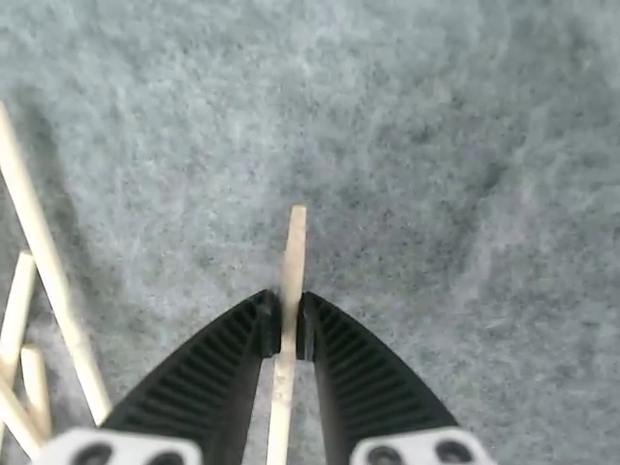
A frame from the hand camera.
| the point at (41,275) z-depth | 5.2 in |
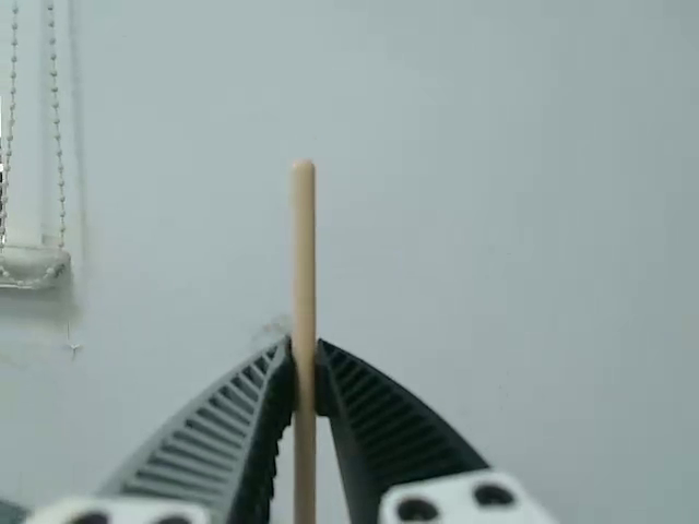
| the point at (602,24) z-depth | 13.2 in |
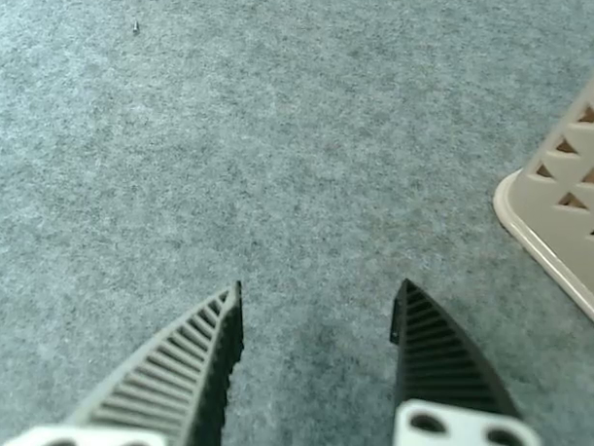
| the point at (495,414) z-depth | 3.1 in |
